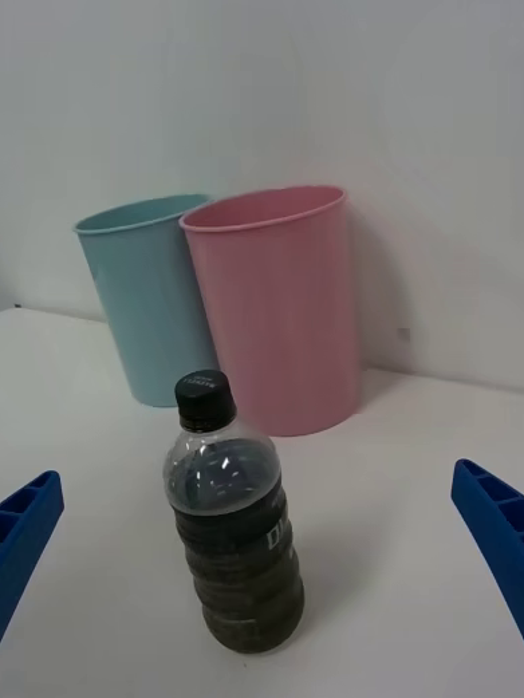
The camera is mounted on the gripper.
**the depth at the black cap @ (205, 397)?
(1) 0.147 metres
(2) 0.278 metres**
(2) 0.278 metres

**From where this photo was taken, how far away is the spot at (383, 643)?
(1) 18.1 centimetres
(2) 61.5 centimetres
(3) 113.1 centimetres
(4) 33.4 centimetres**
(4) 33.4 centimetres

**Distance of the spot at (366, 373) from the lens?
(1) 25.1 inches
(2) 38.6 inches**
(1) 25.1 inches

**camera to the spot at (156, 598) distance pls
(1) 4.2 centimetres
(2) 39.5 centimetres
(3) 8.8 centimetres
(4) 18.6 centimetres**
(2) 39.5 centimetres

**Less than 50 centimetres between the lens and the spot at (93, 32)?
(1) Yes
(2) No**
(2) No

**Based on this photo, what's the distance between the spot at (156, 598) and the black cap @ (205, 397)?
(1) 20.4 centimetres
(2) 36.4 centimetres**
(1) 20.4 centimetres

